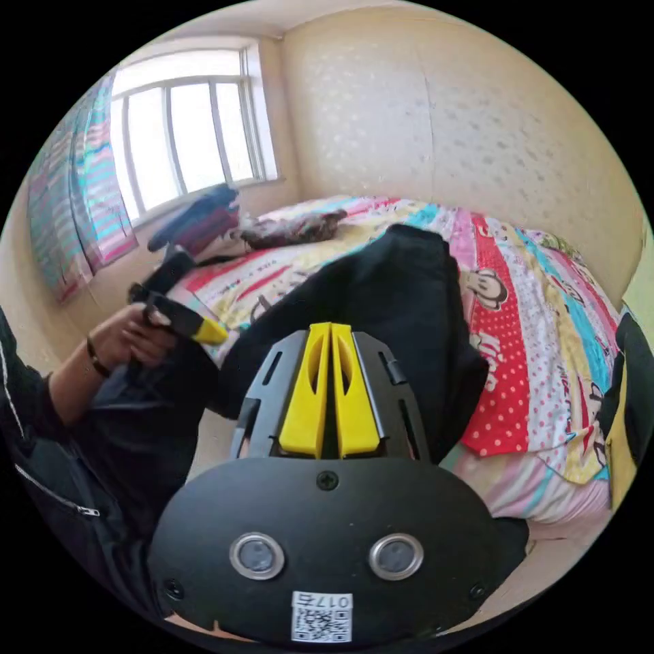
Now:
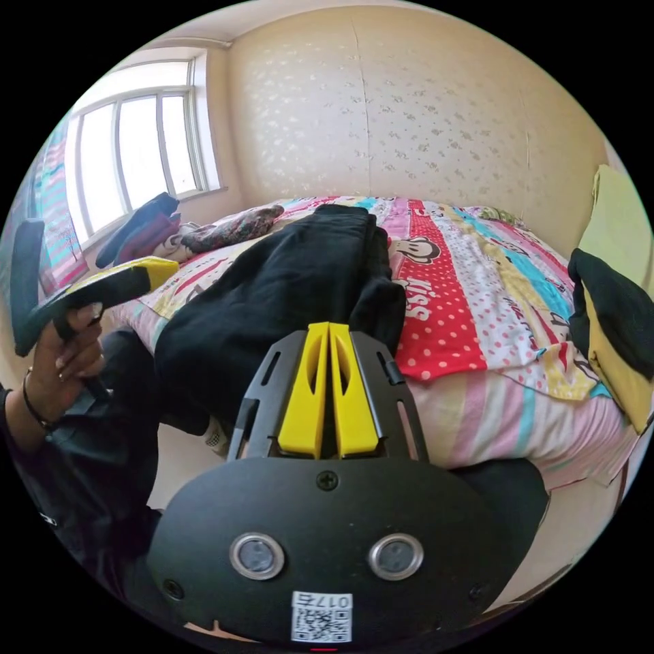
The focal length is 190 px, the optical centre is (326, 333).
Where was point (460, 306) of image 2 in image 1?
[522, 376]
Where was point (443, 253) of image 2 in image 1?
[511, 297]
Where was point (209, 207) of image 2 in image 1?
[266, 196]
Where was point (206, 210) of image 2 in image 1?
[263, 200]
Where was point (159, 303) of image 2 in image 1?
[218, 306]
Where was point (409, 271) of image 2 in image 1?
[480, 321]
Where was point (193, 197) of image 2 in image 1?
[250, 185]
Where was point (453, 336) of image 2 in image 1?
[510, 412]
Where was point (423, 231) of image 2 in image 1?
[490, 261]
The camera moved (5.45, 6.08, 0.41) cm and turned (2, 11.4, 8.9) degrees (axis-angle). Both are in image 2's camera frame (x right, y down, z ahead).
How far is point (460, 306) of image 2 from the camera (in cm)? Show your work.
Match in image 1: (522, 376)
Lens distortion: too large to triangulate
Depth by eye ~ 21.3 cm
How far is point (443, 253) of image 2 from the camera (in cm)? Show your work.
Match in image 1: (511, 297)
Lens distortion: too large to triangulate
Depth by eye ~ 37.7 cm
